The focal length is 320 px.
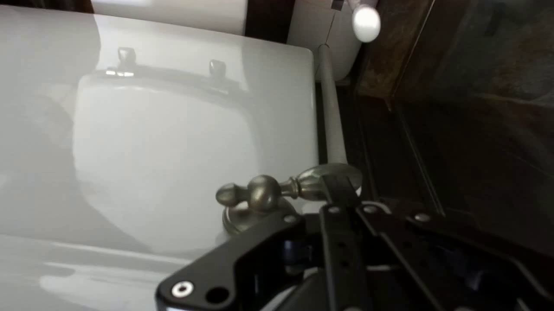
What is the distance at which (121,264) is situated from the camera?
0.487 ft

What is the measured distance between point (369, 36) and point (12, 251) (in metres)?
0.374

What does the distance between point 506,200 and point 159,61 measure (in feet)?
1.691

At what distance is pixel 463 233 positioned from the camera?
0.110 metres

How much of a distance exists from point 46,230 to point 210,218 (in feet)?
0.261

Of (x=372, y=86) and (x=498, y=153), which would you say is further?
(x=372, y=86)

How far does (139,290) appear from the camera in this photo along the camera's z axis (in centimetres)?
13.9

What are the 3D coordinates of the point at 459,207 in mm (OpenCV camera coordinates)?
(260, 72, 458)

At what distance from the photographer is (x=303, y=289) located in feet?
0.290

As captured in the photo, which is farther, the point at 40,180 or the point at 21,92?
the point at 21,92

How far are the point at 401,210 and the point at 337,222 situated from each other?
36.1cm

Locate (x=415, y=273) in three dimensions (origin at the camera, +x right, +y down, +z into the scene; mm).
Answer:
(37, 31, 85)

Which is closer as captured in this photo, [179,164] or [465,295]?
[465,295]

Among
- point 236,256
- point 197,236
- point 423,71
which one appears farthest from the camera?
point 423,71

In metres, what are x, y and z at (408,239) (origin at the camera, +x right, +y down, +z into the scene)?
(0.041, 0.026, 0.100)

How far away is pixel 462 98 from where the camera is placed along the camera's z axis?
2.314 feet

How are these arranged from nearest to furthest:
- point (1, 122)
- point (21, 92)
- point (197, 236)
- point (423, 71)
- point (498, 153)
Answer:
point (197, 236)
point (1, 122)
point (21, 92)
point (498, 153)
point (423, 71)

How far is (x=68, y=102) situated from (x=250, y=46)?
0.695 feet

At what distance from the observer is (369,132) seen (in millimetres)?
583

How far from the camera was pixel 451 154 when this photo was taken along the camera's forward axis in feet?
1.811

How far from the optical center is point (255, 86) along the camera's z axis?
30.9 centimetres

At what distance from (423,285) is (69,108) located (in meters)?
0.264

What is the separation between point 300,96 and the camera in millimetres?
304
